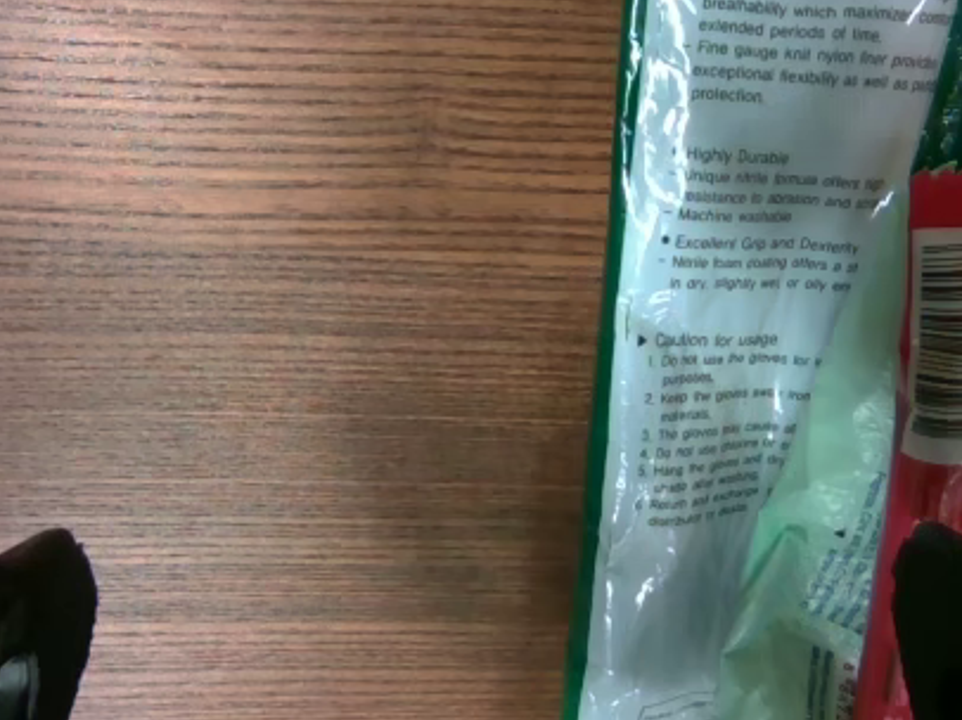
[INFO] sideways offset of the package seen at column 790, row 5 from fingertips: 0.048 m to the right
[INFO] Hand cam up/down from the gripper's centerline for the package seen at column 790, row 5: Up
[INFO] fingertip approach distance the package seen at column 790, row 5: 0.062 m
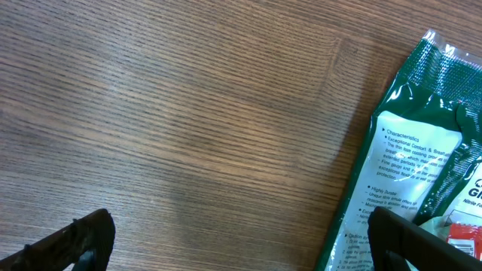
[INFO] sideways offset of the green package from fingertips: 0.106 m to the right
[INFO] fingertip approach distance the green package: 0.052 m
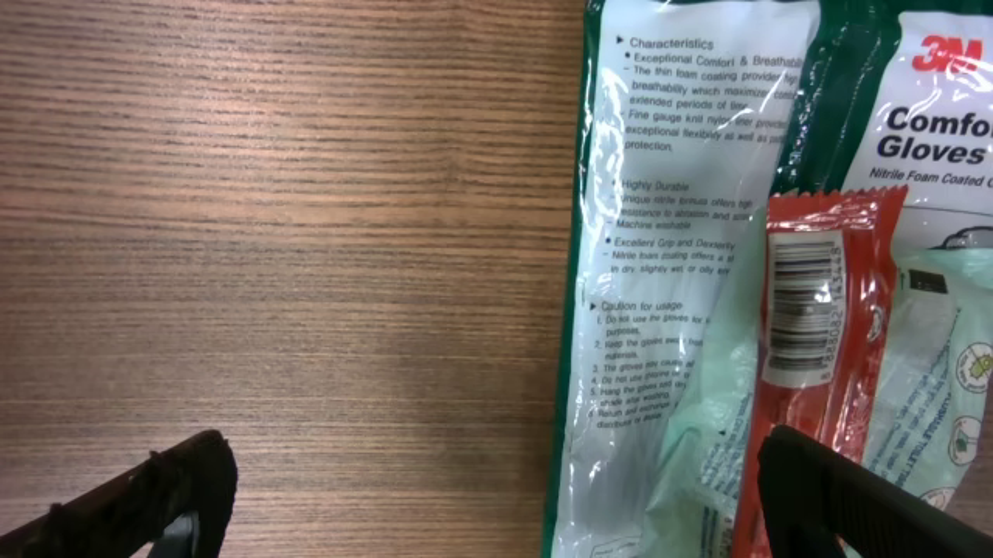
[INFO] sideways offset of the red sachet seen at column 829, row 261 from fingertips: 0.065 m to the right
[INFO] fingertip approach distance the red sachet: 0.018 m
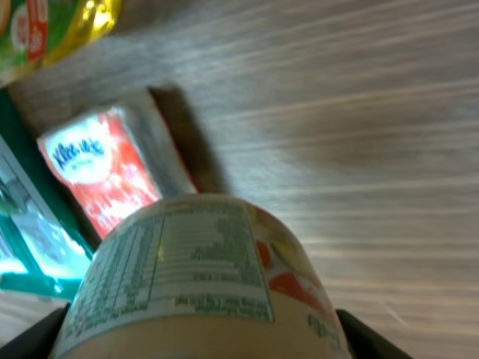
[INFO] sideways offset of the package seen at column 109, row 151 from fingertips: 0.036 m to the left
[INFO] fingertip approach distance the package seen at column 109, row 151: 0.061 m
